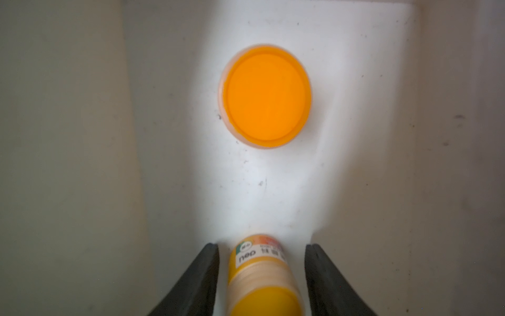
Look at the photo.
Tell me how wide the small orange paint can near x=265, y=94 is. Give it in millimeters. The small orange paint can near x=265, y=94 measures 35 millimeters across.
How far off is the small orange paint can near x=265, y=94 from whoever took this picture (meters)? Relative to the camera, the small orange paint can near x=265, y=94 sits at a depth of 0.07 meters.
